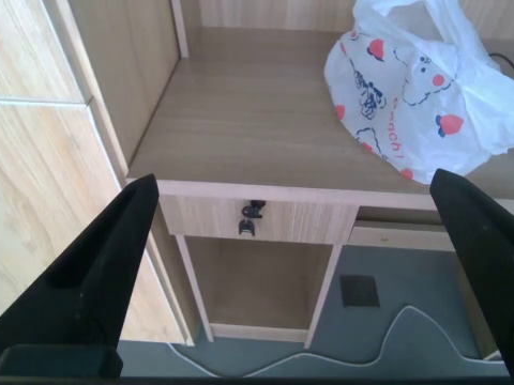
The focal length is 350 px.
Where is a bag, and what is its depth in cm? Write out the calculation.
Pixel: (432, 91)
Opposite edges: (366, 145), (481, 42)
Size in pixels = √((481 − 366)² + (145 − 42)²) = 154 px
Actual size ≈ 16.7 cm
Depth = focal length × actual size ÷ size in pixels = 350 × 16.7 ÷ 154 = 38.0 cm
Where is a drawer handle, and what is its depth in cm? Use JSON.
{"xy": [252, 214], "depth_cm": 49.1}
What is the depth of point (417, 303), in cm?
103.8
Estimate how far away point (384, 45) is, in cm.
39.5
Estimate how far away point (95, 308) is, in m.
0.085
